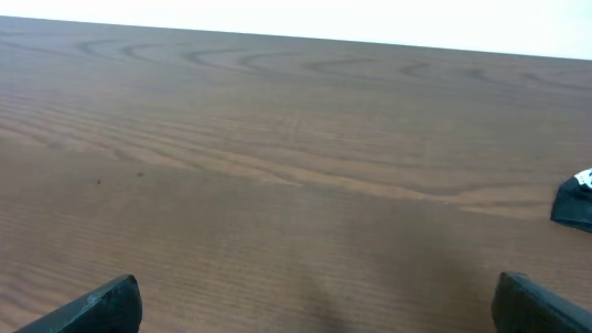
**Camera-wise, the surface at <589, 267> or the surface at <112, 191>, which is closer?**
surface at <589, 267>

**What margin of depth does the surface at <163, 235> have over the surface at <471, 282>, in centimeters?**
4.8

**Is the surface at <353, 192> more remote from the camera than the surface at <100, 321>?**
yes

